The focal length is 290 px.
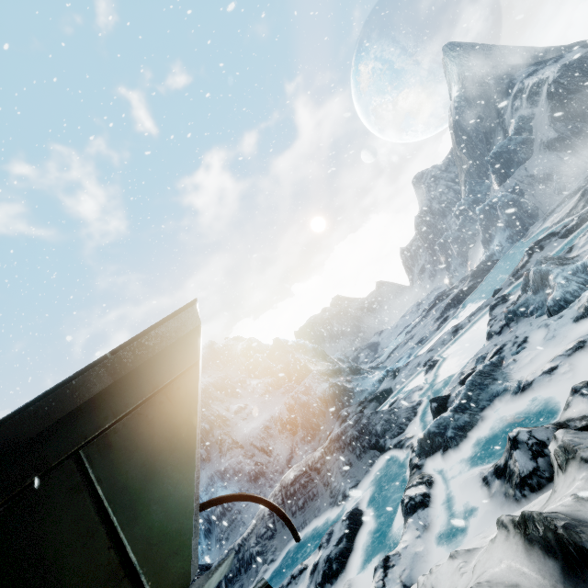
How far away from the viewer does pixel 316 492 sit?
1273 centimetres

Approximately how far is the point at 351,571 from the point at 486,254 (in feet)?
123

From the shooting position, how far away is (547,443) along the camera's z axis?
4.73m

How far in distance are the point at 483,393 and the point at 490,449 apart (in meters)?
1.87

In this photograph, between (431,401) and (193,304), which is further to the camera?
(431,401)

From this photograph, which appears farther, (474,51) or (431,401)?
(474,51)

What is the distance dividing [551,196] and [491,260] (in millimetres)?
9158

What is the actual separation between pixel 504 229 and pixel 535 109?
59.2 feet

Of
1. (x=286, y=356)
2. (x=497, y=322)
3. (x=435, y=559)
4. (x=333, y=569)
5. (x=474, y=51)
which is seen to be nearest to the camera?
(x=435, y=559)

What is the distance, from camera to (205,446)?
3300 centimetres

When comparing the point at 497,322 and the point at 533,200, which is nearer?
the point at 497,322

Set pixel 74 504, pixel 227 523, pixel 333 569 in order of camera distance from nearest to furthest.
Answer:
pixel 74 504
pixel 333 569
pixel 227 523

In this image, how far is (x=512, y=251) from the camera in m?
32.8

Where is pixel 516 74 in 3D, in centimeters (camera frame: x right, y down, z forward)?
(3398, -3342, 4484)

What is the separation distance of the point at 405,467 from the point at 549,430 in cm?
581

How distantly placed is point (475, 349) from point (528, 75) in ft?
161

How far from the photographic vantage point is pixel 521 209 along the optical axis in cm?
3459

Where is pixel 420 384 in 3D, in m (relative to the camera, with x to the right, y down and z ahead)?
(6.79, 4.86, 15.80)

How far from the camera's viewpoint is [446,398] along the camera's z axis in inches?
393

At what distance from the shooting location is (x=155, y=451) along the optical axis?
3.03ft

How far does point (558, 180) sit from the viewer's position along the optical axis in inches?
1264

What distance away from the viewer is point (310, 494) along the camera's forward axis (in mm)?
12867

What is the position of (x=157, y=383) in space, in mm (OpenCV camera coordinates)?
(-473, 310, 1019)
